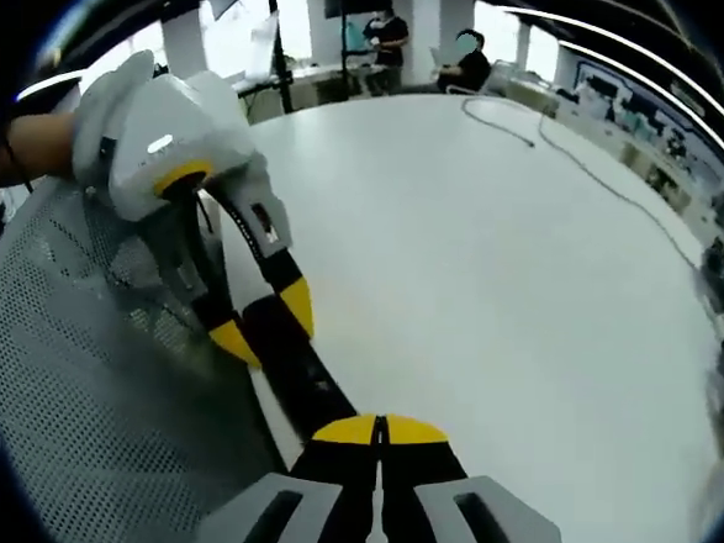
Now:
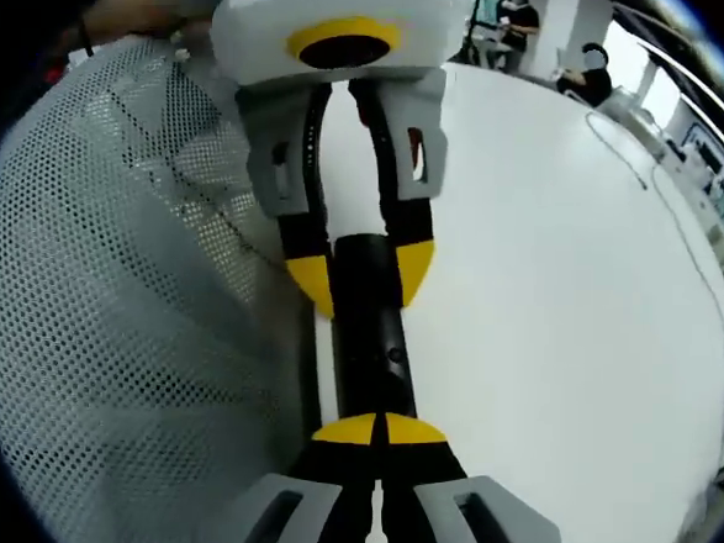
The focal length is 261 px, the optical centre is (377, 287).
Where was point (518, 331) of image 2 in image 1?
[427, 321]
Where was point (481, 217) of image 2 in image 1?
[369, 239]
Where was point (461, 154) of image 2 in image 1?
[343, 190]
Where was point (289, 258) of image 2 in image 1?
[209, 330]
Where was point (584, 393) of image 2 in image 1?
[519, 349]
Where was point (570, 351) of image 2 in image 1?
[488, 318]
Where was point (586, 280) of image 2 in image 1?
[487, 252]
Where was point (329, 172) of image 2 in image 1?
[235, 246]
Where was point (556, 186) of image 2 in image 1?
[439, 182]
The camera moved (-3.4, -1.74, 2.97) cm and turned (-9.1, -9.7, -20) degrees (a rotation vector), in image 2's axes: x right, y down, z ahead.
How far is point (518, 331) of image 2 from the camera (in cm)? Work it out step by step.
Same point in image 1: (427, 321)
Lens distortion: too large to triangulate
Depth ~ 16.1 cm
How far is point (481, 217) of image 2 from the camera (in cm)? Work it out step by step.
Same point in image 1: (369, 239)
Lens distortion: too large to triangulate
Depth ~ 20.6 cm
